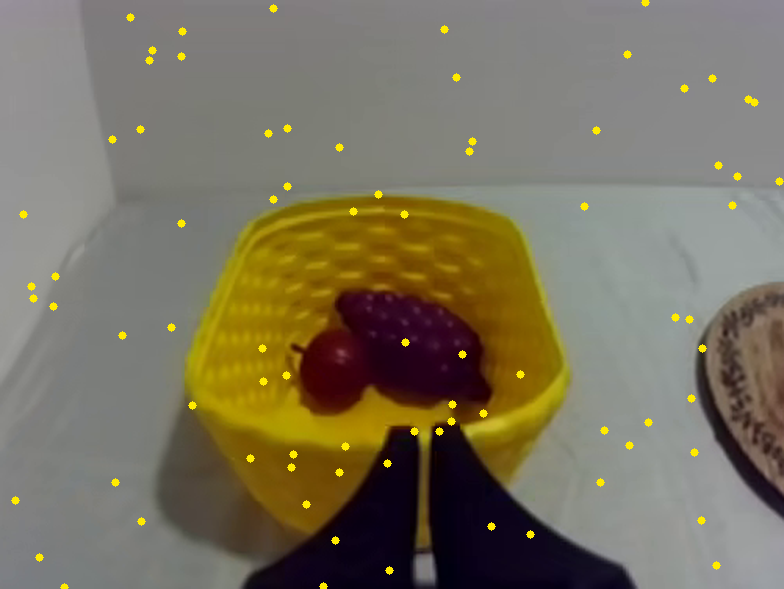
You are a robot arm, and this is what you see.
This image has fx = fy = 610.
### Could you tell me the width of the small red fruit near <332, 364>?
4.5 centimetres.

